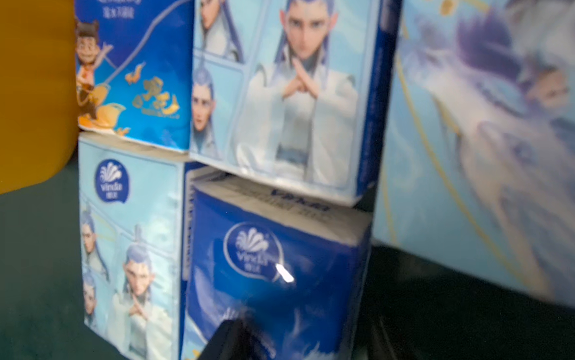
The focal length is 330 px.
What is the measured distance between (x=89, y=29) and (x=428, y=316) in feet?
0.44

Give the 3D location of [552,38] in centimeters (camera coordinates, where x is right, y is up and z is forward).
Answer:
(4.3, 2.2, 5.2)

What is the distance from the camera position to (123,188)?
0.368 ft

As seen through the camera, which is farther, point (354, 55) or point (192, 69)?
point (192, 69)

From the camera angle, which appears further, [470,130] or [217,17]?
[217,17]

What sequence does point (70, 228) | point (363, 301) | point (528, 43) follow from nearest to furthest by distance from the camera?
1. point (528, 43)
2. point (363, 301)
3. point (70, 228)

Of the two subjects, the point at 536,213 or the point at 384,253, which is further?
the point at 384,253

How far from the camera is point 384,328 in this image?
0.296 ft

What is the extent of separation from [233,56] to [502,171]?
0.06 metres

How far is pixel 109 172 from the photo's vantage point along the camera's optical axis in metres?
0.11

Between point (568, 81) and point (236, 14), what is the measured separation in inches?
2.69

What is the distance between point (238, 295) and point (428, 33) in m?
0.08

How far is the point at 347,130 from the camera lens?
0.238 feet

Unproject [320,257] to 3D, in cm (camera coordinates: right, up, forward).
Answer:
(0.8, -1.7, 8.2)

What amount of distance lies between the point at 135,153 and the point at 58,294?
0.15 metres

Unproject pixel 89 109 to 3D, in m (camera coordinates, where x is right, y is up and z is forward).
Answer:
(-0.067, 0.023, 0.112)

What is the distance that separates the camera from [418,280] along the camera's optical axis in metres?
0.10

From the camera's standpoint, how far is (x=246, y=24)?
7.8 centimetres

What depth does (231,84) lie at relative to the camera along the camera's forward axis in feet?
0.27

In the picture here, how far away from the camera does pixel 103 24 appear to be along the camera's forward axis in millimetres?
102

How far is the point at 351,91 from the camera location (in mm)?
71

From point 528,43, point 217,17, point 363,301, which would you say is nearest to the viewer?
point 528,43

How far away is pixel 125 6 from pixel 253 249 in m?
0.08
